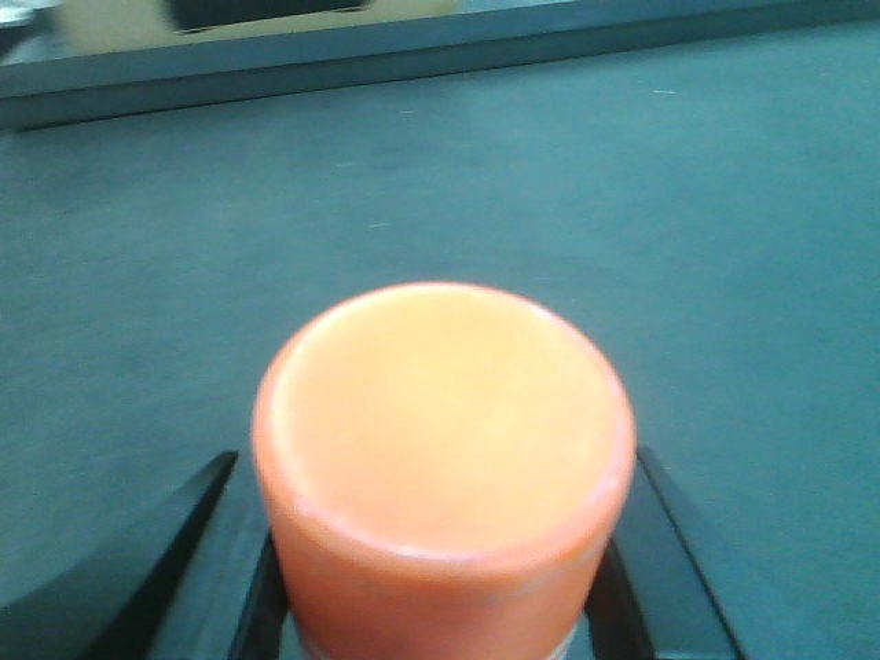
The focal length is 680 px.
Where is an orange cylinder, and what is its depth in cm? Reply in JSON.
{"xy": [444, 432], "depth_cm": 8.6}
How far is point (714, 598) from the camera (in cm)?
8.0
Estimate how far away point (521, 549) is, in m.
0.075
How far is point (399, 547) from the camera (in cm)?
7.5
